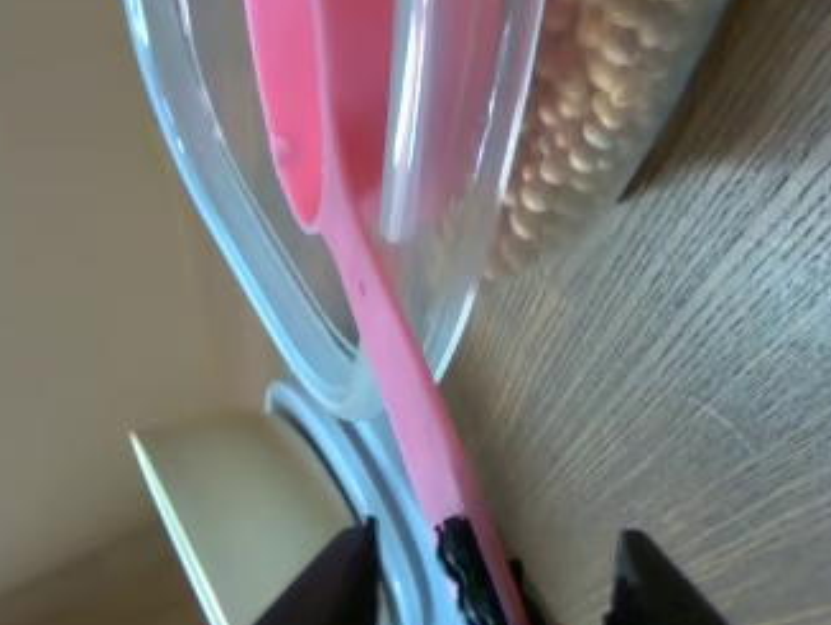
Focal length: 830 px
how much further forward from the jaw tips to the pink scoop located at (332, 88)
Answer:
3.5 centimeters ahead.
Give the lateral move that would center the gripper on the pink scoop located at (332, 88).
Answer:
About 2.1 centimeters left, I think.
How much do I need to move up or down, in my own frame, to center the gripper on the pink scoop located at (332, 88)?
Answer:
Should be 4.7 centimeters up.
